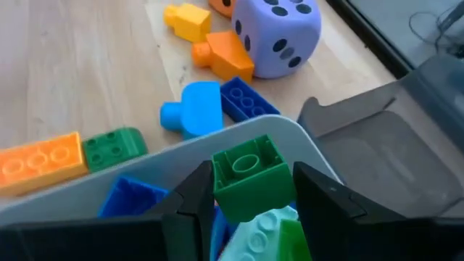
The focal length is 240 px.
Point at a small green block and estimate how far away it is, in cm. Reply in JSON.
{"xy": [295, 249], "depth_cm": 13.9}
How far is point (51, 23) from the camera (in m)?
0.29
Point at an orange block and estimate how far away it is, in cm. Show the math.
Pixel: (220, 54)
Edges: (191, 53), (248, 57)
Span in the image = √((248 - 191)² + (57 - 53)²) = 57 px
Real span ≈ 6.5 cm
Depth = focal length · real span / span in the image = 240 · 6.5 / 57 = 27.4 cm
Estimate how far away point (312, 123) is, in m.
0.22
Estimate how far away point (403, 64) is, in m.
0.32
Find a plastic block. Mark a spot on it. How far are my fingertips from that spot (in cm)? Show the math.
Where the fingertips would meet: pixel (255, 172), depth ≈ 10.9 cm
Plastic block: pixel (245, 105), depth ≈ 24.6 cm
Forward = object depth - fingertip depth = 24.6 - 10.9 = 13.7 cm
Right of the fingertips ≈ 0.2 cm
Down from the fingertips ≈ -4.6 cm
Total distance = √(forward² + right² + down²) = √(13.7² + 0.2² + (-4.6)²) = 14.5 cm
